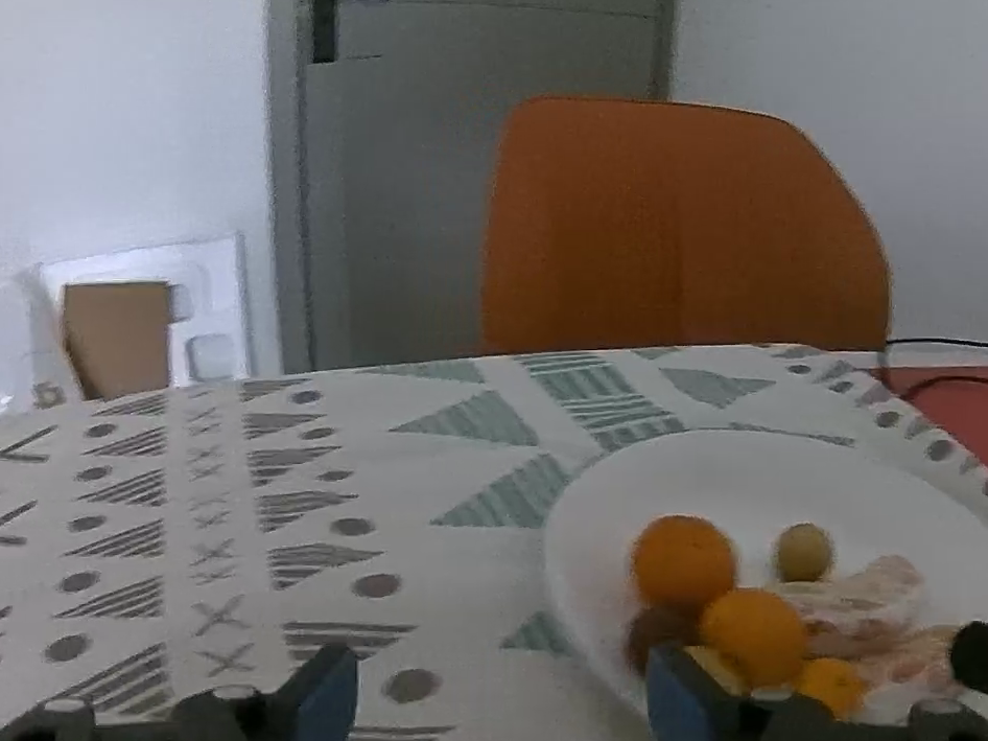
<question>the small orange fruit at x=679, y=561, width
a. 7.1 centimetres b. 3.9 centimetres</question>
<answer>b</answer>
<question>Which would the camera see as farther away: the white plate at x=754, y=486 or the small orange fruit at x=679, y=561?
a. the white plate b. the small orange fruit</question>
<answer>a</answer>
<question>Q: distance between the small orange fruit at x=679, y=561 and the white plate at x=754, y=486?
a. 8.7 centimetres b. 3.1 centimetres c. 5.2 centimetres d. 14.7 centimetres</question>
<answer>a</answer>
